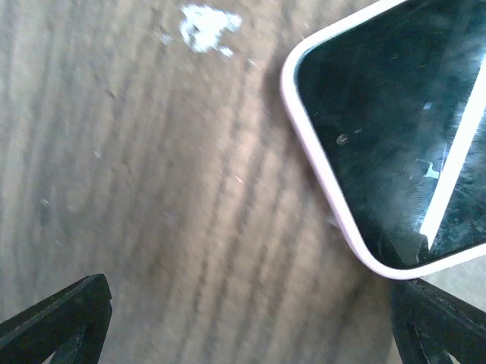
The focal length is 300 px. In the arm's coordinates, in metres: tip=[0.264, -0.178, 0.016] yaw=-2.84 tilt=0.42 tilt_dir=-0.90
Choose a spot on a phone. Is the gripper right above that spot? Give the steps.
Phone: at (383, 89)
Spot straight below the gripper: (251, 283)
Gap right in the picture ≈ 0.039 m
Gap up in the picture ≈ 0.062 m
Picture right, in the arm's axes = (cos(yaw), sin(yaw)) = (cos(-2.84), sin(-2.84)) = (-0.955, -0.297)
Picture up, in the arm's axes = (-sin(yaw), cos(yaw)) = (0.297, -0.955)
Move = gap right * picture right + gap up * picture up = 0.039 * (-0.955, -0.297) + 0.062 * (0.297, -0.955) = (-0.019, -0.071) m
Goal = tip + move = (0.264, -0.178) + (-0.019, -0.071) = (0.245, -0.249) m
Length of the move = sqrt((-0.019)^2 + (-0.071)^2) = 0.073 m
Lined up (within 0.02 m)? 0.073 >= 0.02, so no
